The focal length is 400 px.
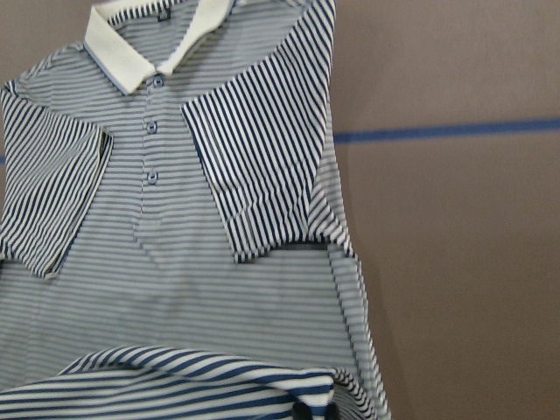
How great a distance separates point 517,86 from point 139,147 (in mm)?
344

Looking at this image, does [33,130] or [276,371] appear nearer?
[276,371]

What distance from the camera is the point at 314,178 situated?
1.122 feet

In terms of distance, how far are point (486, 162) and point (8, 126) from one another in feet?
1.658

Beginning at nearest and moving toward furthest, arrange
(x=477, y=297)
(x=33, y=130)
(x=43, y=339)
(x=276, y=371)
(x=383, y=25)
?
(x=276, y=371) < (x=477, y=297) < (x=383, y=25) < (x=43, y=339) < (x=33, y=130)

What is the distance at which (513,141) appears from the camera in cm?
31.2

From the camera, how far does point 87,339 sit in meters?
0.388

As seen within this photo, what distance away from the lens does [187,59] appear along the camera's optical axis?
0.412m

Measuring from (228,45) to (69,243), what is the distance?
25.8 cm

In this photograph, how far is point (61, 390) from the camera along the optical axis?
8.67 inches

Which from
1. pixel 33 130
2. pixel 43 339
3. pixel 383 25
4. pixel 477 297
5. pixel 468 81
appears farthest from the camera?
pixel 33 130

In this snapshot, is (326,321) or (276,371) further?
(326,321)

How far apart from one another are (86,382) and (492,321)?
0.889 feet

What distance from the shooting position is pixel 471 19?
337mm

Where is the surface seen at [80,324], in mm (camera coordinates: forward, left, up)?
(393, 195, -112)

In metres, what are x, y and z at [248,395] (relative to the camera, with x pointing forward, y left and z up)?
(0.191, 0.016, -0.089)

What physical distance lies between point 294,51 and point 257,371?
0.943 feet

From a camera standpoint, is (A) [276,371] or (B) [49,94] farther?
(B) [49,94]

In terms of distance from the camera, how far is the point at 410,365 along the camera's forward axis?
12.03 inches

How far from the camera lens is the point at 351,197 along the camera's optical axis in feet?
1.119

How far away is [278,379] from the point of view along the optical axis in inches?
7.03

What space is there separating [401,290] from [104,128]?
336 millimetres

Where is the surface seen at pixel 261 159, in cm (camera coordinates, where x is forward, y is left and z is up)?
(36.5, 1.8, 4.4)
